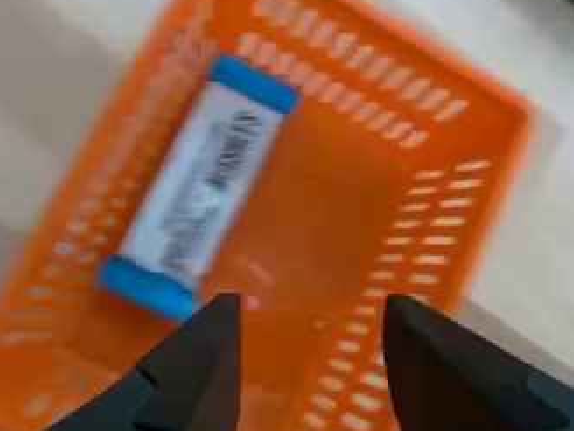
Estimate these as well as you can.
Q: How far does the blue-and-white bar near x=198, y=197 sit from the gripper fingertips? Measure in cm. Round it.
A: 10 cm
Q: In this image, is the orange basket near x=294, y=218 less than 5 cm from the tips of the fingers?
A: no
